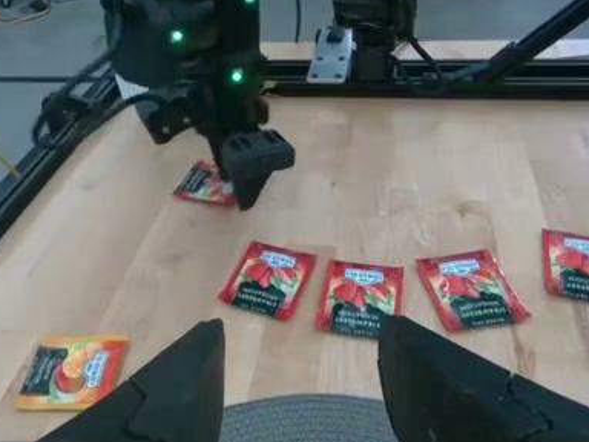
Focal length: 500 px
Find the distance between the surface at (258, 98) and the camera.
Maybe 44.5 centimetres.
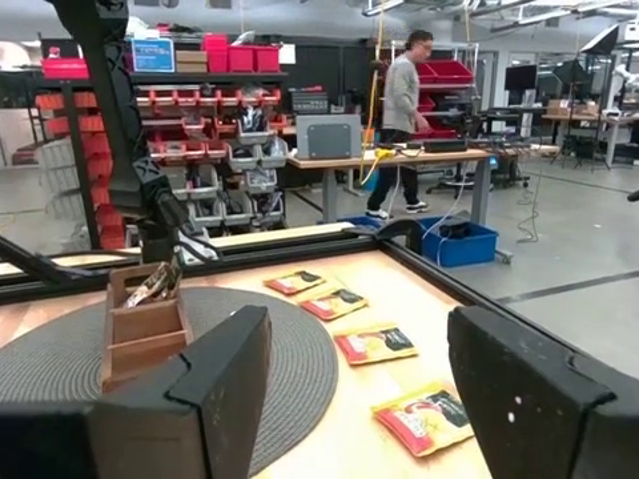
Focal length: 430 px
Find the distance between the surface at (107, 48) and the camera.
Maybe 52.1 centimetres.
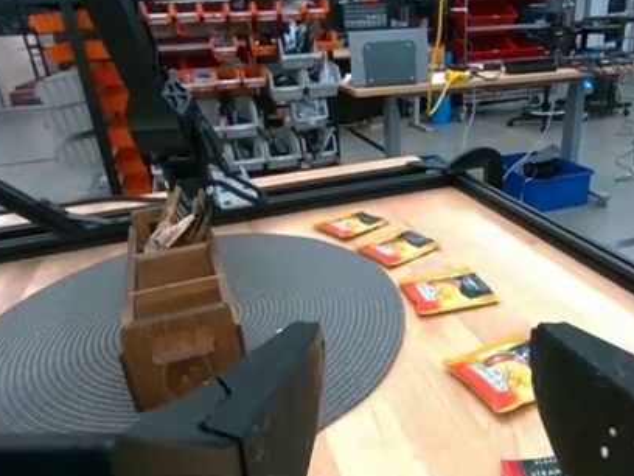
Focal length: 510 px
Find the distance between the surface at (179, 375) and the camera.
Maybe 35.2 centimetres.
